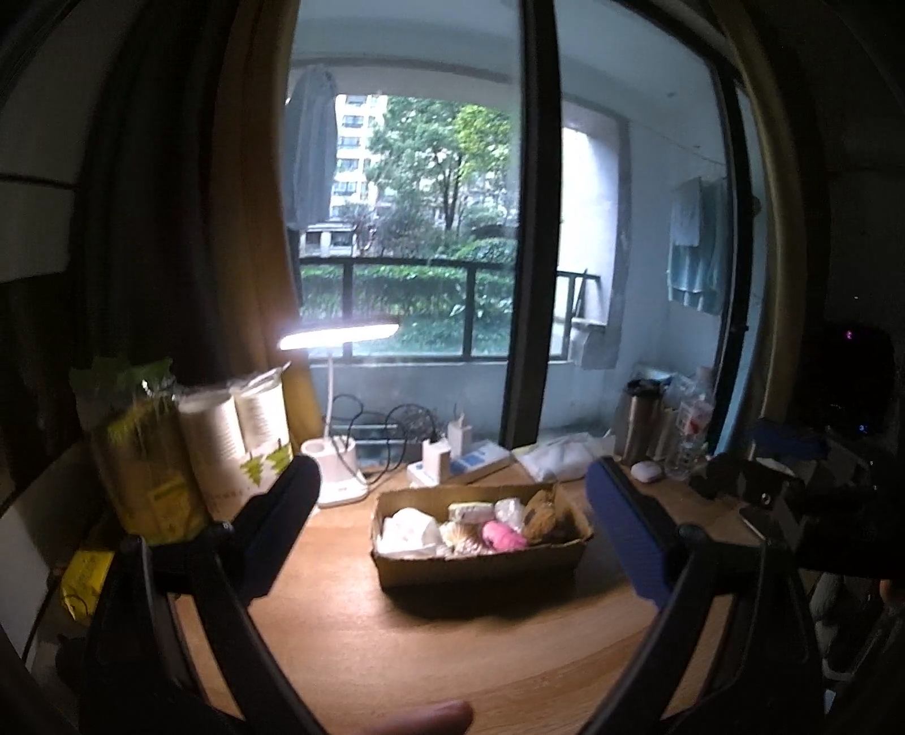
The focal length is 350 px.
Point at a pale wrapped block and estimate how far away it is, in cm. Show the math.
Position in the image: (471, 512)
Endpoints: (448, 513), (494, 513)
Size in pixels = 494 - 448 = 46 px
Physical size ≈ 5.7 cm
Depth = focal length · physical size / size in pixels = 350 · 5.7 / 46 = 43.4 cm
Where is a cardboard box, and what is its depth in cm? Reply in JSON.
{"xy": [481, 566], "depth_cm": 34.2}
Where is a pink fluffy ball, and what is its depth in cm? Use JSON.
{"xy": [501, 535], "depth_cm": 36.8}
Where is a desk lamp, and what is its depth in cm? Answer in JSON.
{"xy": [340, 340], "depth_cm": 40.0}
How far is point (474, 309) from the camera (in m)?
0.778
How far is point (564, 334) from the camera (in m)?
2.451
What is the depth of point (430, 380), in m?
0.796
